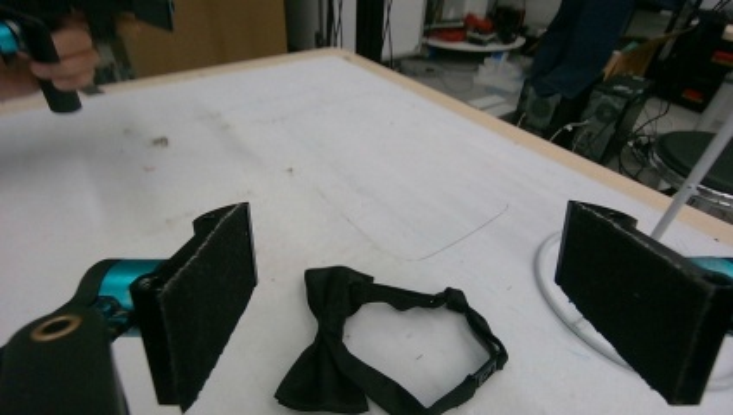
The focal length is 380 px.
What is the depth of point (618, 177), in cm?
39.0
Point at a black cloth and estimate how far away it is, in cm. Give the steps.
Position in the image: (329, 383)
Endpoints: (315, 337), (491, 373)
Apparent size = √((491 - 315)² + (373 - 337)²) = 180 px
True size ≈ 9.9 cm
Depth = focal length · true size / apparent size = 380 · 9.9 / 180 = 20.9 cm
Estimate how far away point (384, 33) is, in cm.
144.7
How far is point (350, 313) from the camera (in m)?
0.236
